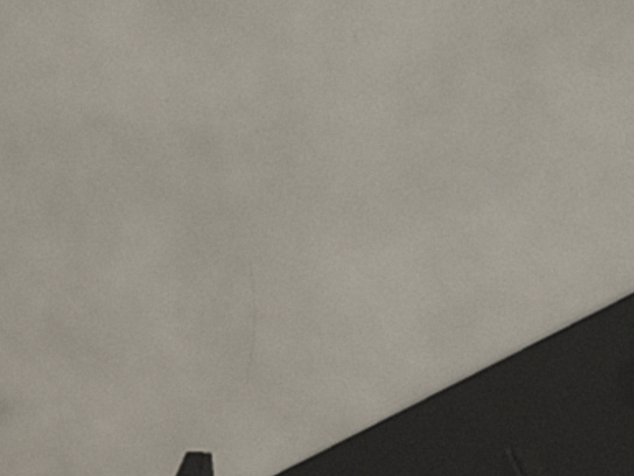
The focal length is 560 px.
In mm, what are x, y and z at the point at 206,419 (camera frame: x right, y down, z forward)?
(-48, 78, 236)

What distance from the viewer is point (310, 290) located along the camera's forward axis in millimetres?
209

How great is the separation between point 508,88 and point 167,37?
4.32 inches

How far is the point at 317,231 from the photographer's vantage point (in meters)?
0.202

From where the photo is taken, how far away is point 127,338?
0.229 meters

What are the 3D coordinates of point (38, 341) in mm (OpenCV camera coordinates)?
(-118, 45, 237)

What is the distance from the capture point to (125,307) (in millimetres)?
225

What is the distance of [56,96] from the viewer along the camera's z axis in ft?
0.663

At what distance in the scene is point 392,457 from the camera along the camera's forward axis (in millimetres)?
224

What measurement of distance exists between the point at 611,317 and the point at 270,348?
125 mm

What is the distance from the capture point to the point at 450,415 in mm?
213

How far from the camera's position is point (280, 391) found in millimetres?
226

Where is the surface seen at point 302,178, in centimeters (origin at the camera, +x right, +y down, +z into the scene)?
(-0.5, -2.0, 19.7)

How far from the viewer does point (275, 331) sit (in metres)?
0.217
